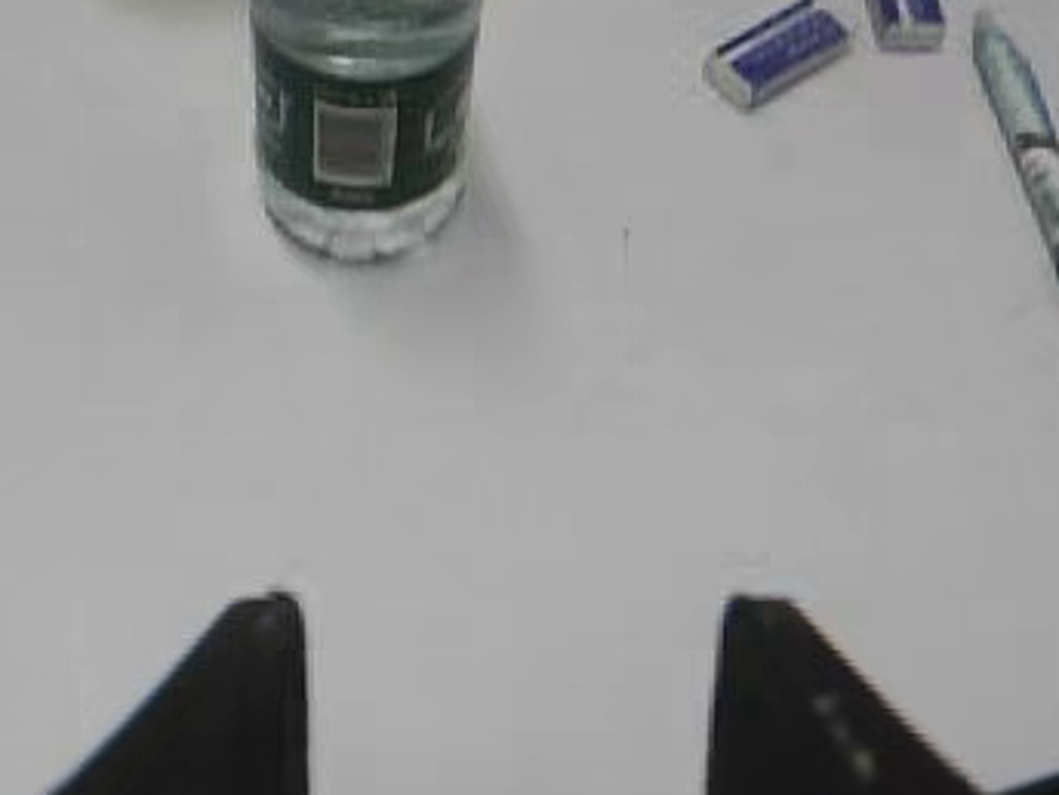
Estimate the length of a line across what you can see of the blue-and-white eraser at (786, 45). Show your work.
Physical span ≈ 4.5 cm
Endpoints: (716, 89), (832, 18)
Span in pixels = √((832 - 716)² + (89 - 18)²) = 136 px
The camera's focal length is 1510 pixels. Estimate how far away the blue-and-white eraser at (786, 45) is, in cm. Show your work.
Distance from the camera = focal length × physical span / span in pixels = 1510 × 4.5 / 136 = 50.0 cm
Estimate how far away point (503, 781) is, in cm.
34.6
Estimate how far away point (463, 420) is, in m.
0.40
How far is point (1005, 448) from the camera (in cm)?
40.9
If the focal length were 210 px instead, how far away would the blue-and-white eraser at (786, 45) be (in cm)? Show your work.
Distance from the camera = focal length × physical span / span in pixels = 210 × 4.5 / 136 = 6.9 cm
